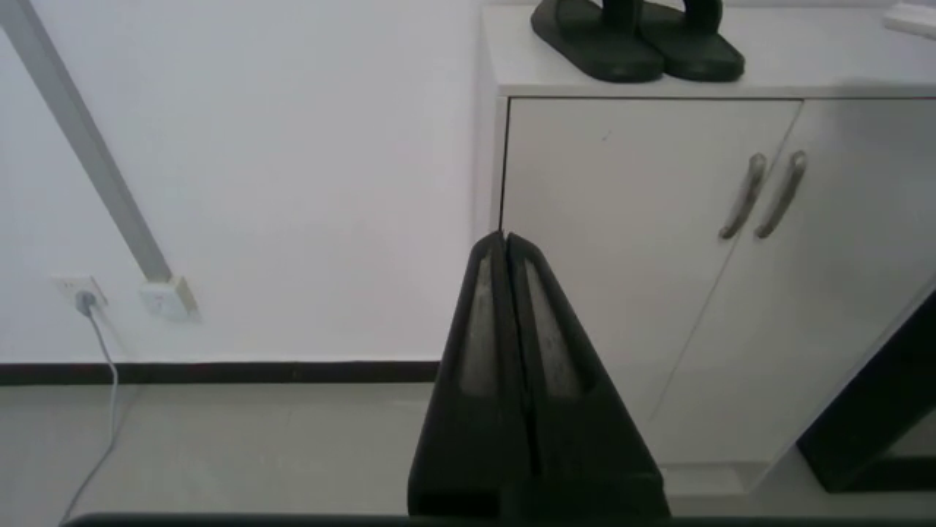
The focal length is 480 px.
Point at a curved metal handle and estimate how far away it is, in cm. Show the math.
Position in the image: (749, 195)
Opposite edges: (728, 239), (763, 156)
Size in the image = sqrt((763 - 728)**2 + (239 - 156)**2) = 90 px
Physical size ~ 7.8 cm
Distance from the camera = focal length * physical size / size in the image = 480 * 7.8 / 90 = 41.6 cm
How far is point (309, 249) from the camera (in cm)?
72.7
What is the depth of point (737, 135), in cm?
36.1
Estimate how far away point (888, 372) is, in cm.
68.0
